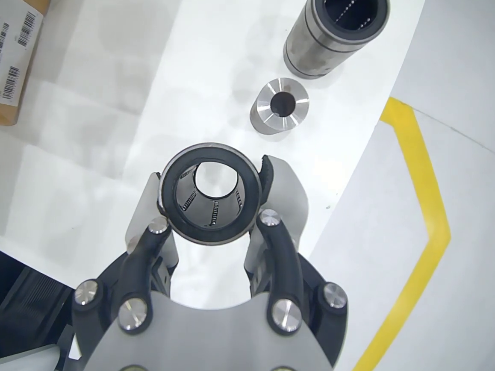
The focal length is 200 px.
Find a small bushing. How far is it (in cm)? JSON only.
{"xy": [280, 105], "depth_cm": 14.8}
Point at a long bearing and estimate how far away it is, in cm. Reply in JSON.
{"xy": [329, 29], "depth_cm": 11.7}
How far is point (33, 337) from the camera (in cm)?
49.3
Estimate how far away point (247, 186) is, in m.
0.094
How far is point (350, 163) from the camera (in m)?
0.192
